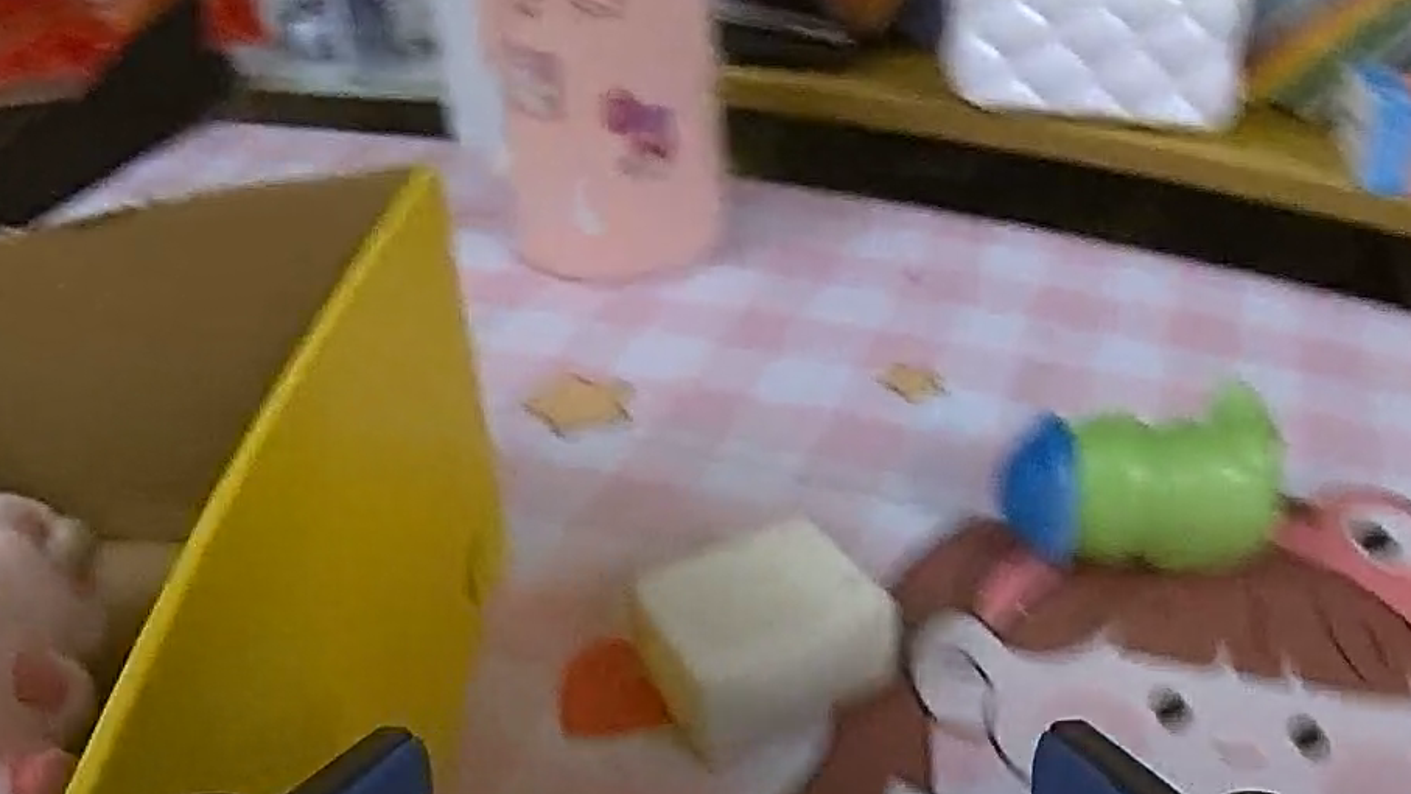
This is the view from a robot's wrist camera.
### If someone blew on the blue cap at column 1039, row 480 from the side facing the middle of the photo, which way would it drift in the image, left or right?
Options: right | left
right

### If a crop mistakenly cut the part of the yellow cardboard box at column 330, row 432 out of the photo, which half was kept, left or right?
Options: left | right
right

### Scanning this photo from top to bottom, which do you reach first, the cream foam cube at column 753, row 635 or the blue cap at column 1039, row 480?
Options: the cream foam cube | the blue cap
the blue cap

